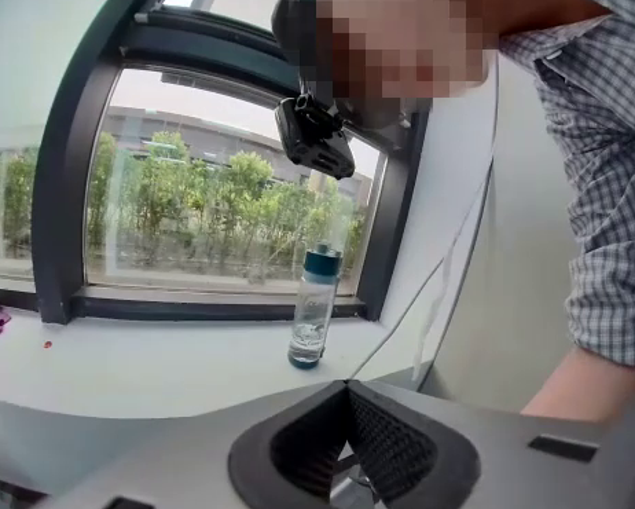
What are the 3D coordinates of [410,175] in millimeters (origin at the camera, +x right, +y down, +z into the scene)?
(299, -269, 633)

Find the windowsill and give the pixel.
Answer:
(106, 361)

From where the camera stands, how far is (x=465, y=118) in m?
0.488

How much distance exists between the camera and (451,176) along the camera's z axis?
521 millimetres

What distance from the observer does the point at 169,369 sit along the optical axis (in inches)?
11.64

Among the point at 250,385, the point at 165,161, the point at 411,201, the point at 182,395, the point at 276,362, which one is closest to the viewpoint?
the point at 182,395

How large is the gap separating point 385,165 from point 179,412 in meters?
0.863

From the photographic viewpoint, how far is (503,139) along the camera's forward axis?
38.8 centimetres

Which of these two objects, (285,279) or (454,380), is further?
(285,279)

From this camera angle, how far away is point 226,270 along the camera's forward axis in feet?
1.946

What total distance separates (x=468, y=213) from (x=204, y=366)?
2.122 ft

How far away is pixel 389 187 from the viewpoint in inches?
27.18

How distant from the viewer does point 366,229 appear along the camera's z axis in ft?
2.488

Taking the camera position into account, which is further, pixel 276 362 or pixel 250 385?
pixel 276 362

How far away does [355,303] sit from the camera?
0.698 meters

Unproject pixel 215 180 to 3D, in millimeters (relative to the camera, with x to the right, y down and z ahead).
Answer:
(-277, -202, 534)

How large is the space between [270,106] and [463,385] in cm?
91.5

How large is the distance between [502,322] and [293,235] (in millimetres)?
627
